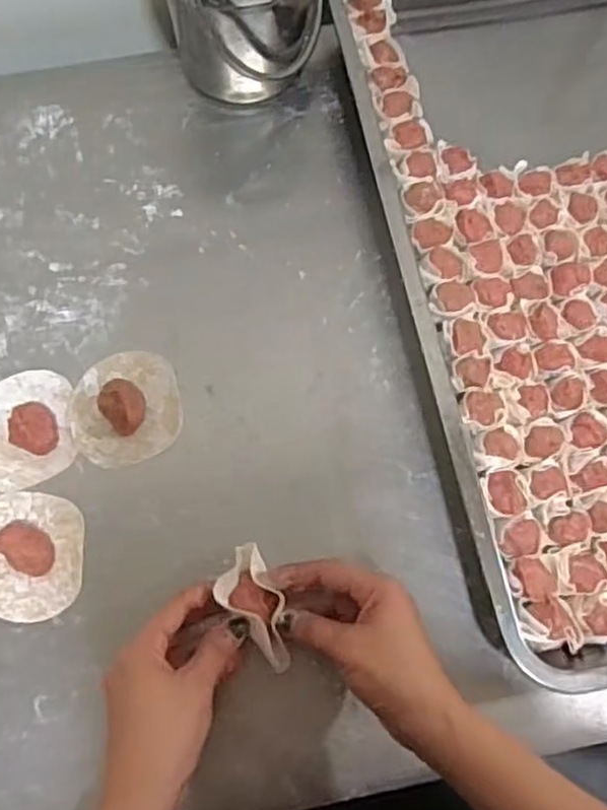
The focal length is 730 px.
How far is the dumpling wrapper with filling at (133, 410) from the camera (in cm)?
52.7
